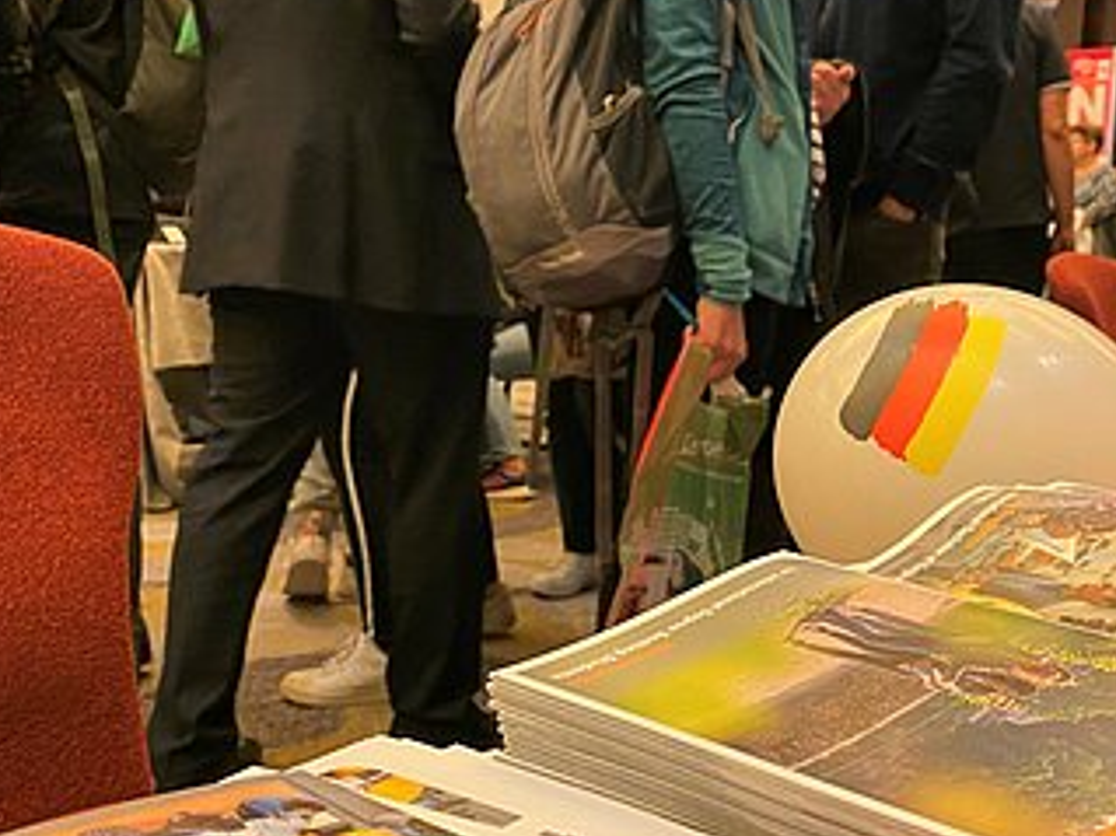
Euclidean distance the black trousers at (393, 498) to the spot at (680, 260) - 0.51 m.
the black trousers at (393, 498) depth value - 3.01 m.
further back: the spot at (680, 260) or the spot at (1100, 435) - The spot at (680, 260).
the spot at (439, 362) distance to camera - 2.96 m.
the spot at (753, 138) camera range - 2.82 m.
